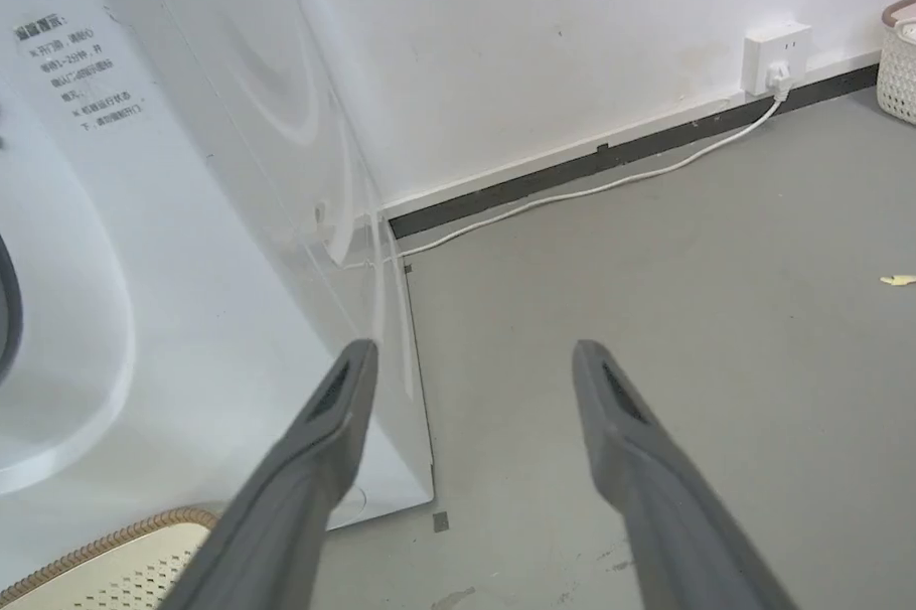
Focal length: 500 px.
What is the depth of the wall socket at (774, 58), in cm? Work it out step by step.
Real size ~ 10.7 cm
Endpoints: (744, 58), (806, 58)
Size in pixels = 806 - 744 = 62 px
Depth = focal length * real size / size in pixels = 500 * 10.7 / 62 = 86.3 cm
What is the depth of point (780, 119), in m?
0.919
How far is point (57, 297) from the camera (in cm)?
32.0
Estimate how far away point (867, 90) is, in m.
0.920
